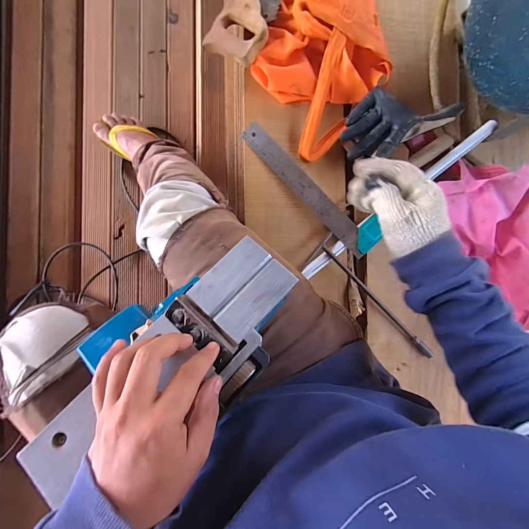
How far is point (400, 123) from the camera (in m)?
0.503
